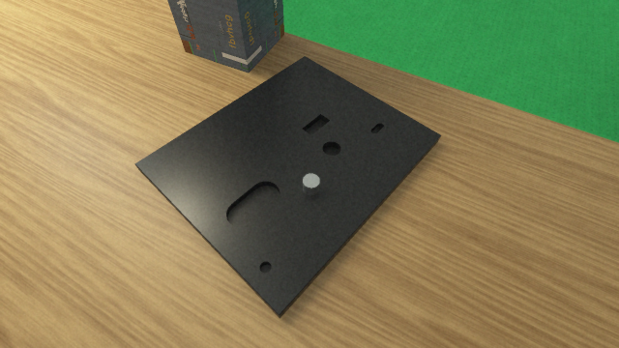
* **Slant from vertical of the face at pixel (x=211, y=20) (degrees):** 0
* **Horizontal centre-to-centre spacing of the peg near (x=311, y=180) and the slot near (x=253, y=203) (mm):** 43
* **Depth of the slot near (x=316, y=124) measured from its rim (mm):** 6
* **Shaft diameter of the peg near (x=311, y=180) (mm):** 12
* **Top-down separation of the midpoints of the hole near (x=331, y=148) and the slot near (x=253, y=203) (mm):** 79
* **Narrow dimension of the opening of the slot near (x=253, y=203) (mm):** 22
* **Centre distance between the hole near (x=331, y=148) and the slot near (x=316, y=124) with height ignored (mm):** 30
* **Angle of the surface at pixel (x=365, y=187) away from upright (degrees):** 90
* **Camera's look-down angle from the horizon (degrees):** 55
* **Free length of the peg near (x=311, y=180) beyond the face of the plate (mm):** 11
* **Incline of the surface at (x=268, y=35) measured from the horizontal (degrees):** 90
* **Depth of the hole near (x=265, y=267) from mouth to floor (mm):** 6
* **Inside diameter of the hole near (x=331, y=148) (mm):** 15
